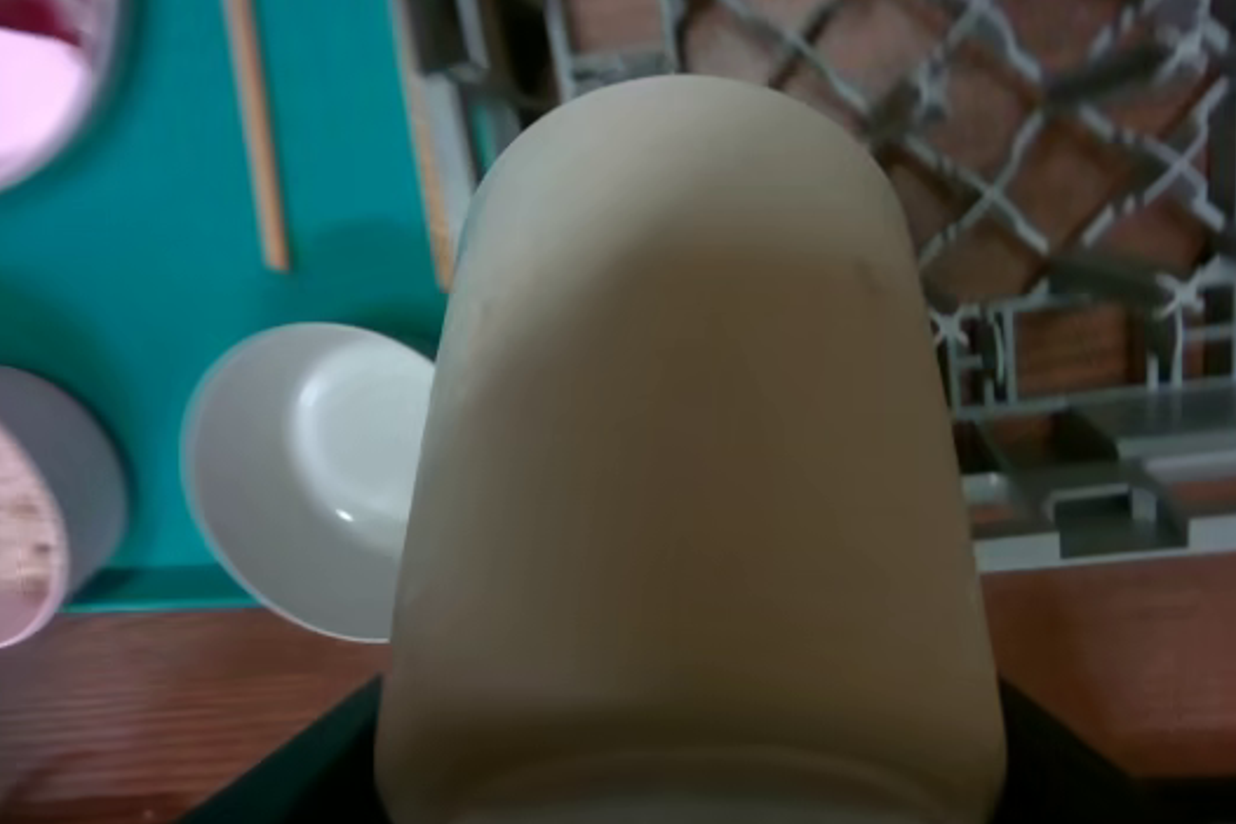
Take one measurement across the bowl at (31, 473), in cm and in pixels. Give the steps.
True size ≈ 10.7 cm
Edge pixels: (34, 376), (34, 632)
Size in the image = 632 - 376 = 256 px
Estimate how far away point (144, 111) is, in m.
0.280
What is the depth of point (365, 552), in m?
0.310
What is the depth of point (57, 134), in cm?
27.2
